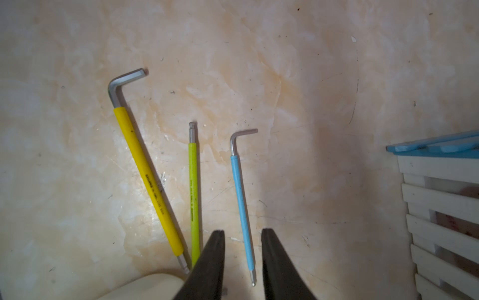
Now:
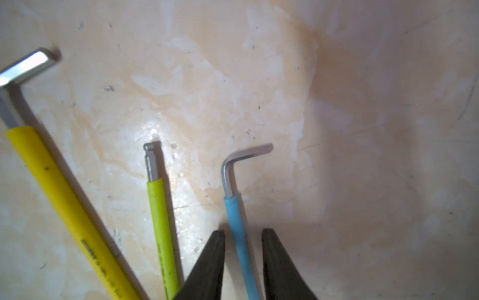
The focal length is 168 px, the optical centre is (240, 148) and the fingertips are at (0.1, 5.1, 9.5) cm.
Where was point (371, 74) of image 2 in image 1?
[306, 98]
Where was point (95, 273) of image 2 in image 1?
[149, 198]
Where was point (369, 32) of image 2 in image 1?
[305, 78]
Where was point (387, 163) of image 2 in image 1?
[316, 143]
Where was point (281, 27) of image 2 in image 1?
[264, 72]
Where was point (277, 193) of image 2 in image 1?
[259, 157]
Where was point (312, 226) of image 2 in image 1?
[278, 177]
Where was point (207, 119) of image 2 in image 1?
[224, 113]
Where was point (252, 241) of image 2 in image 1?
[244, 184]
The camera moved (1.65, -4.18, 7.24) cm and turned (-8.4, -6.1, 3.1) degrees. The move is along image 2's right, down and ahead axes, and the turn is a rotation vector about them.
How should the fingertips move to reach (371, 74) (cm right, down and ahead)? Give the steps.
Match in image 1: (306, 98)
Lens distortion: small
Corrected for the turn = (306, 98) rotated by (8.4, 6.1, -3.1) degrees = (329, 62)
Parallax in x = 329 - 371 = -42 px
Pixels from centre = 329 - 240 = 89 px
Depth = (focal length · move right - pixels from centre · move ahead) / parallax = (168 · 1.65 - 89 · 7.24) / (-42) = (277.2 - 644.36) / (-42) = -367.16 / (-42) = 8.7 cm
Right of the camera ≈ 6.8 cm
Down from the camera ≈ -3.6 cm
From the fingertips = (right, down, depth) - fingertips = (6.8, -3.6, 8.7) - (0.1, 5.1, 9.5) = (6.7, -8.7, -0.8) cm
Between the fingers? no
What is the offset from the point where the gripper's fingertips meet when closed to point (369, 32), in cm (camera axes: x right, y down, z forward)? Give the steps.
Match in image 1: (305, 78)
Lens distortion: small
Corrected for the turn = (305, 78) rotated by (8.4, 6.1, -3.1) degrees = (328, 38)
Parallax in x = 328 - 369 = -41 px
Pixels from centre = 328 - 240 = 88 px
Depth = (focal length · move right - pixels from centre · move ahead) / parallax = (168 · 1.65 - 88 · 7.24) / (-41) = (277.2 - 637.12) / (-41) = -359.92 / (-41) = 8.8 cm
Right of the camera ≈ 6.8 cm
Down from the camera ≈ -5.6 cm
From the fingertips = (right, down, depth) - fingertips = (6.8, -5.6, 8.8) - (0.1, 5.1, 9.5) = (6.7, -10.7, -0.7) cm
Between the fingers? no
